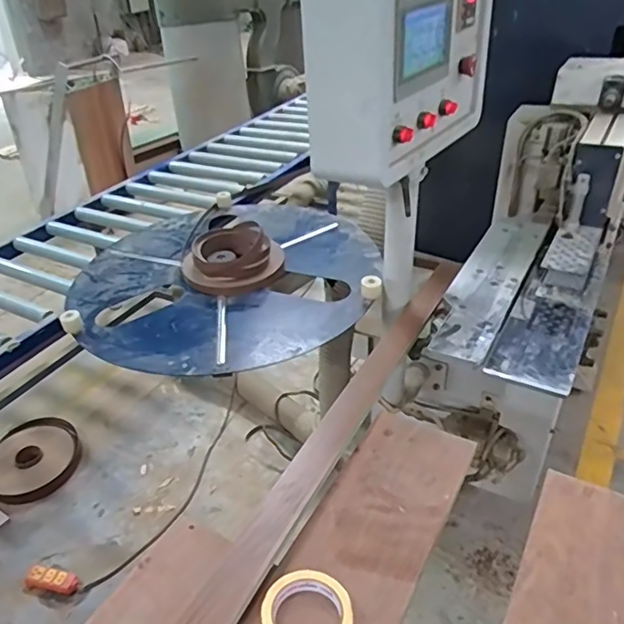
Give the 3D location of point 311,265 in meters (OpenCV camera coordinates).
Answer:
(-0.003, -0.109, 1.339)

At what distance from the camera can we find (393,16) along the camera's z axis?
31.66 inches

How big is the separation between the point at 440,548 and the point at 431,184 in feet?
3.521

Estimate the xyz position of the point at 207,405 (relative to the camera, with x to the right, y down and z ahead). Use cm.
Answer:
(-41.1, 36.7, 215.0)

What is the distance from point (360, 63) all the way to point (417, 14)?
11.8cm

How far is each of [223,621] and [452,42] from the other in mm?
957

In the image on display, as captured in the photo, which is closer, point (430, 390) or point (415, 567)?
point (415, 567)

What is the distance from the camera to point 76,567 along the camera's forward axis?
160.5cm

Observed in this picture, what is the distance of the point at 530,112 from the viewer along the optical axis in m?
1.417

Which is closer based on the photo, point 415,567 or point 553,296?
point 415,567

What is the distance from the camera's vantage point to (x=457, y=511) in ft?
5.695

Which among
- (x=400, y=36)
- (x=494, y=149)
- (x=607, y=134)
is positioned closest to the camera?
(x=400, y=36)

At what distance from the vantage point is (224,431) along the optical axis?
2012 mm

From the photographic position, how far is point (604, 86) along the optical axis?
1.294m

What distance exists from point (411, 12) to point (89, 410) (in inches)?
71.77

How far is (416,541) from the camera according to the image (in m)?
0.736

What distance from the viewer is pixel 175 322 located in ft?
3.709

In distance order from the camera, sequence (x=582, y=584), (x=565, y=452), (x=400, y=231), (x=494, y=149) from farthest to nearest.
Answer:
(x=565, y=452), (x=494, y=149), (x=400, y=231), (x=582, y=584)

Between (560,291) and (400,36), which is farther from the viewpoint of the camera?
(560,291)

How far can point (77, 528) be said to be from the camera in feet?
5.544

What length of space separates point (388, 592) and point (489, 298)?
640mm

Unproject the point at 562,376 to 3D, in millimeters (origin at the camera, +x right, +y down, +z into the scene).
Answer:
(411, 107, 958)

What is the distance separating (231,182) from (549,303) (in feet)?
6.701
